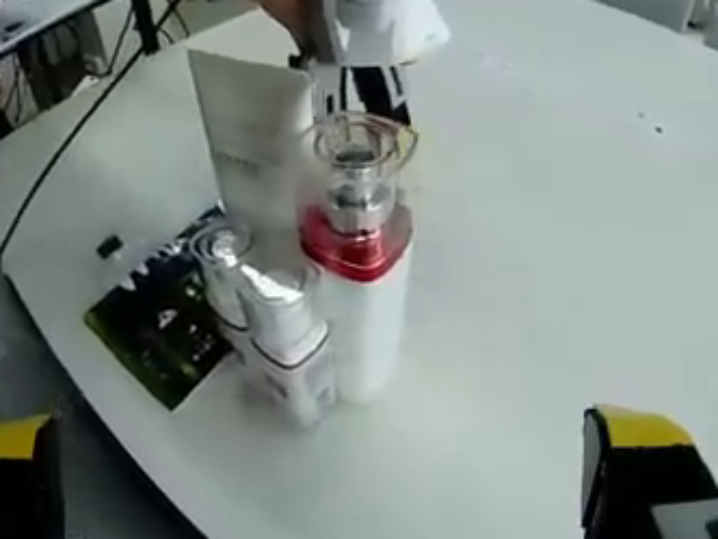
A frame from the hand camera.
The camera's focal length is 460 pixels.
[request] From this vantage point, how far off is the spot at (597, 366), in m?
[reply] About 0.27 meters.
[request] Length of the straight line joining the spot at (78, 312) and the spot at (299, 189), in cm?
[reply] About 23 centimeters.
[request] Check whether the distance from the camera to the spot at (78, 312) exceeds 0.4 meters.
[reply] No.
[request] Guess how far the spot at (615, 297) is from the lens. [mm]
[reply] About 304 millimeters.
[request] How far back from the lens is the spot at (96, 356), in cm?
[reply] About 27 centimeters.
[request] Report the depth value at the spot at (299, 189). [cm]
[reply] About 17 centimeters.
